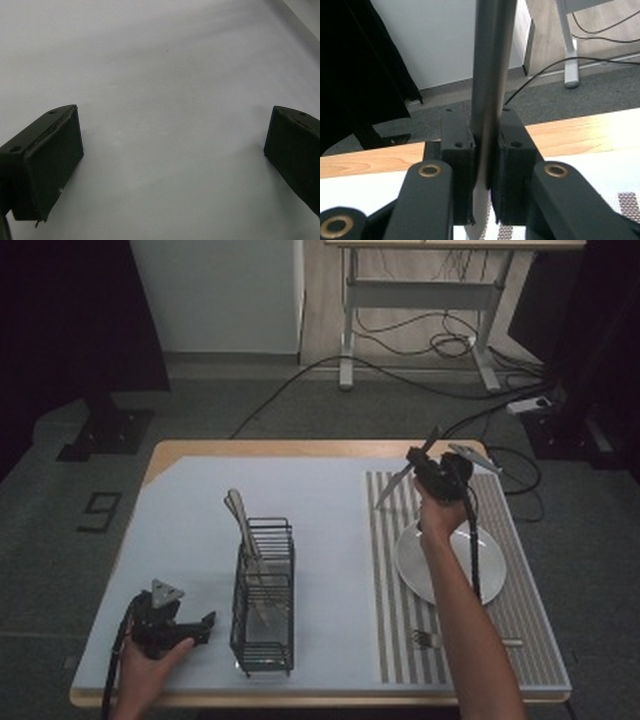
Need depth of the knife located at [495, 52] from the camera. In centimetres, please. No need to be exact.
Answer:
7 centimetres.
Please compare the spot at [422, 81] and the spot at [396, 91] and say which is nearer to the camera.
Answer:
The spot at [396, 91].
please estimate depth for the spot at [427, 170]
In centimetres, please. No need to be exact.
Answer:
7 centimetres.
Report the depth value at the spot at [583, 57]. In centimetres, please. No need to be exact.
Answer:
162 centimetres.
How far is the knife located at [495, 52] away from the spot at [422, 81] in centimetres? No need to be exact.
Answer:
192 centimetres.
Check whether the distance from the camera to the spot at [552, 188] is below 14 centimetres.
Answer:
Yep.
